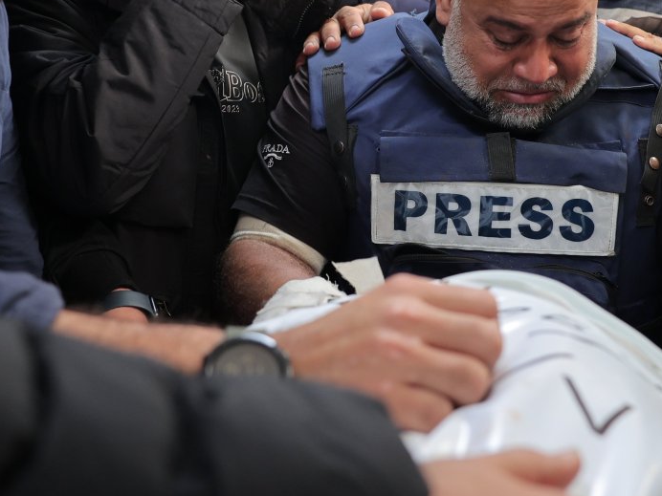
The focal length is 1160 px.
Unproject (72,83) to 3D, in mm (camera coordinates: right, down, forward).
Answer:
(-464, -295, 2065)

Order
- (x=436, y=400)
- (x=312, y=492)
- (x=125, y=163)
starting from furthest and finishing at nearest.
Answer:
(x=125, y=163)
(x=436, y=400)
(x=312, y=492)

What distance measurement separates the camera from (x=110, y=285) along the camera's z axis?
84.3 inches

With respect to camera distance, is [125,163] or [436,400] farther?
[125,163]

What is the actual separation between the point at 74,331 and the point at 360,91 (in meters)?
1.08

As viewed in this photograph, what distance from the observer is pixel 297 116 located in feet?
7.76

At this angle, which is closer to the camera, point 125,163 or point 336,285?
point 125,163

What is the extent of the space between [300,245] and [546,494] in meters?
1.60

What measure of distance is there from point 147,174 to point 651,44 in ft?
3.59

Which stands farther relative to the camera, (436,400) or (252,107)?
(252,107)

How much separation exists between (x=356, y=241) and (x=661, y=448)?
1351 millimetres

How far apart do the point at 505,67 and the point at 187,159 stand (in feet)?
2.17

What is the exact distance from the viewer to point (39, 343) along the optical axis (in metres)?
0.65

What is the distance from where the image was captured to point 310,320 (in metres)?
1.43

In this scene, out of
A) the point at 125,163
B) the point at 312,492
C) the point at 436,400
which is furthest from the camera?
the point at 125,163

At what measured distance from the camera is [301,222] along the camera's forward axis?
2.33 meters

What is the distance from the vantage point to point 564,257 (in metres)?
2.22

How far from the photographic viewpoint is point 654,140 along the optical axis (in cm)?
223

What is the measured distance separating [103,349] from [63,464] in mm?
105

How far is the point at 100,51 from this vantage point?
82.3 inches

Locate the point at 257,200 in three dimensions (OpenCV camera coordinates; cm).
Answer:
(-15, -10, 234)

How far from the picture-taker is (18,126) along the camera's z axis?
2.13m

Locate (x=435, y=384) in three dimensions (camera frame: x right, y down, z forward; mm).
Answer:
(107, 139, 1197)
